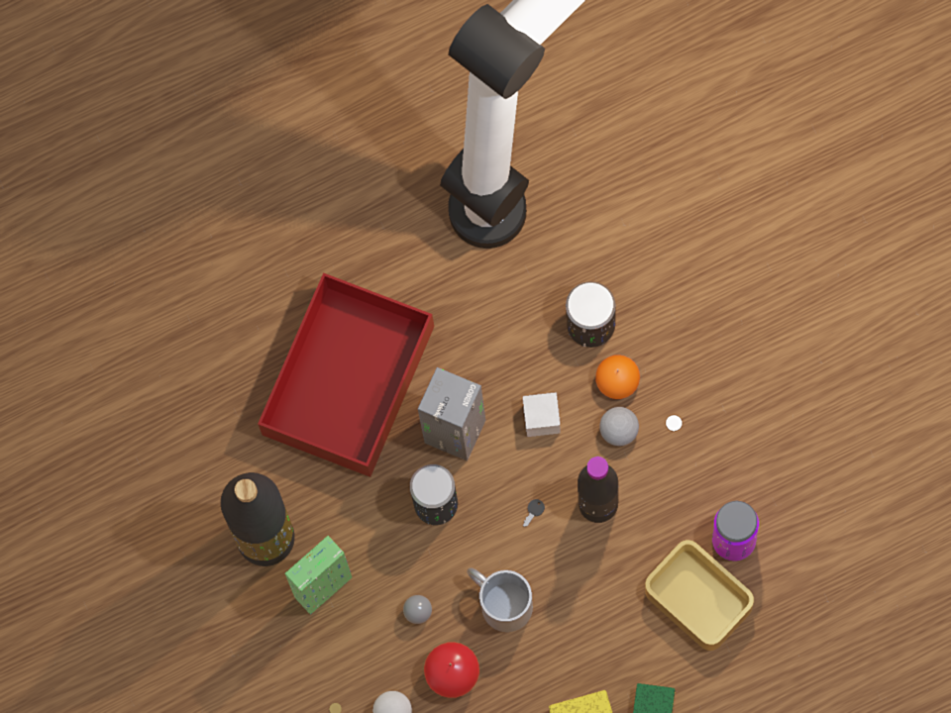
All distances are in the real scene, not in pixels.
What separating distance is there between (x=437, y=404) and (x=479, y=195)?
33.3cm

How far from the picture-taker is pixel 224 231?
5655 mm

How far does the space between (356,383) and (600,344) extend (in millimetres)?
375

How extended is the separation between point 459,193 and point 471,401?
33.5cm

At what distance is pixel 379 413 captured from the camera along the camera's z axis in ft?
18.258

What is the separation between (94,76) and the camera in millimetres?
5730

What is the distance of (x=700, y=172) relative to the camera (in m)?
5.651

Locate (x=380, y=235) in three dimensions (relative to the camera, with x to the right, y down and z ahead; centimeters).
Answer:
(-14.5, -18.6, 564.4)

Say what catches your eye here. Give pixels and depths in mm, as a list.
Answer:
- cube [541,414]: 5507 mm
- ball [619,426]: 5489 mm

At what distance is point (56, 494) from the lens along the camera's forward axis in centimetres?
555.3

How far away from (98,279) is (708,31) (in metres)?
1.018

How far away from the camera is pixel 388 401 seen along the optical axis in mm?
5569

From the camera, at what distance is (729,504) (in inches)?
211.56

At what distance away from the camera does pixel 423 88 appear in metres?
5.705

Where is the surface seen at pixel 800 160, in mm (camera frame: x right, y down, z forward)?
(499, -300, 5651)
